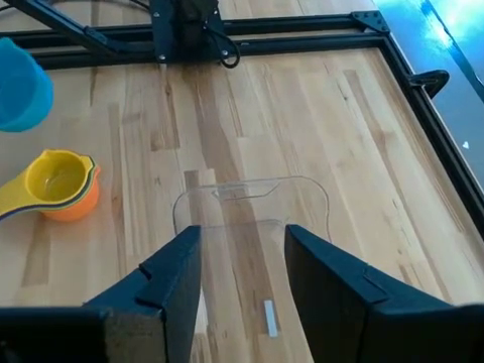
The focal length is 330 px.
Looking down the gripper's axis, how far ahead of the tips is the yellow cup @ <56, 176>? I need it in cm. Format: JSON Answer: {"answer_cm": 29.4}
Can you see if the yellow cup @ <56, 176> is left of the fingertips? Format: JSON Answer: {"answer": true}
